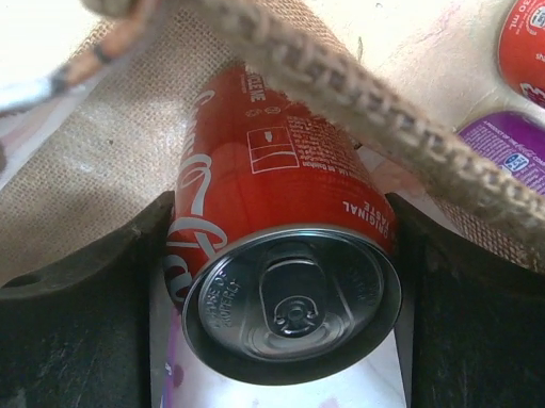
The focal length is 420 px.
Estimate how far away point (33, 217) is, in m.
0.204
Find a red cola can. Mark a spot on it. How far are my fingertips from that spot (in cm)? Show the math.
Where the fingertips would meet: at (285, 202), depth ~ 15.0 cm
Red cola can: at (283, 282), depth ~ 9.6 cm
Forward = object depth - fingertip depth = 9.6 - 15.0 = -5.4 cm
Right of the fingertips ~ 0.0 cm
Down from the fingertips ~ 1.3 cm
Distance = sqrt(forward**2 + right**2 + down**2) = sqrt((-5.4)**2 + 0.0**2 + 1.3**2) = 5.6 cm
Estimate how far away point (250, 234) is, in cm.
9.4
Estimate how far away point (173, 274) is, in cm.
10.3
